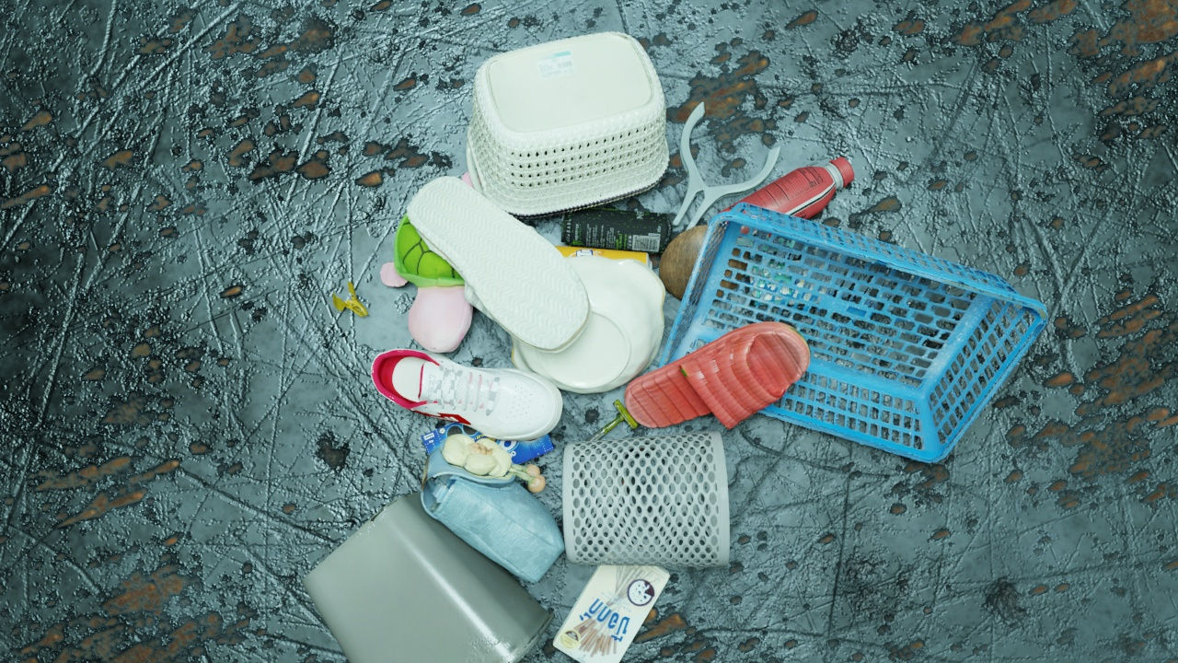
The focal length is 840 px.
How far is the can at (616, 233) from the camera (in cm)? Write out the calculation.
Edge pixels: (561, 224), (671, 234)
True size across the line of sight ≈ 13.8 cm
Size in the image = √((671 - 561)² + (234 - 224)²) = 110 px
Depth = focal length · true size / size in the image = 840 · 13.8 / 110 = 105.4 cm
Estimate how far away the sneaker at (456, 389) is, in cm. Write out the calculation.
Edge pixels: (371, 377), (562, 413)
True size across the line of sight ≈ 22.8 cm
Size in the image = √((562 - 371)² + (413 - 377)²) = 194 px
Depth = focal length · true size / size in the image = 840 · 22.8 / 194 = 98.7 cm
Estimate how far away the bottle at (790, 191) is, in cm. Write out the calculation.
Edge pixels: (758, 206), (846, 159)
True size across the line of sight ≈ 12.5 cm
Size in the image = √((846 - 758)² + (206 - 159)²) = 100 px
Depth = focal length · true size / size in the image = 840 · 12.5 / 100 = 105.0 cm
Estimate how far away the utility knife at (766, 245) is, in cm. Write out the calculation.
Edge pixels: (736, 242), (804, 244)
True size across the line of sight ≈ 8.4 cm
Size in the image = √((804 - 736)² + (244 - 242)²) = 68 px
Depth = focal length · true size / size in the image = 840 · 8.4 / 68 = 103.8 cm
